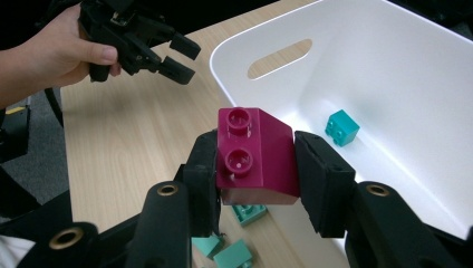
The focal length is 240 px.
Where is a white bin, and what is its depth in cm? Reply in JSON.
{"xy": [385, 67], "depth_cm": 25.1}
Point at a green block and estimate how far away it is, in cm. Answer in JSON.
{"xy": [233, 257], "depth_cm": 22.1}
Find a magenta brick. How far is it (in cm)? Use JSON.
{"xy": [257, 168], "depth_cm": 8.0}
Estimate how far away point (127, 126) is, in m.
0.358
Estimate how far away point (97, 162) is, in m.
0.327
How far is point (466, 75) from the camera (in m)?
0.194
